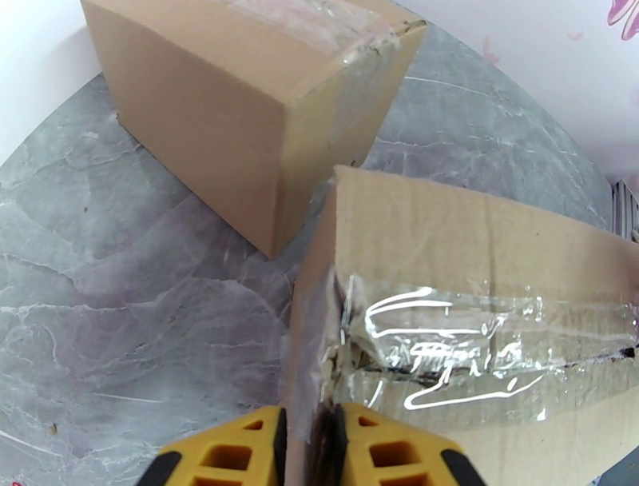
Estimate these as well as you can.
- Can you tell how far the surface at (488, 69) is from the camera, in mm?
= 432
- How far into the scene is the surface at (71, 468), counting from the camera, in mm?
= 171
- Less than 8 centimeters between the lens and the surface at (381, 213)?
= Nope
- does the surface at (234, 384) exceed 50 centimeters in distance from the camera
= Nope
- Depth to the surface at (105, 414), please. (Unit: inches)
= 7.8
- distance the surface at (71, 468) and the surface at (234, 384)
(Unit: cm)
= 17.9
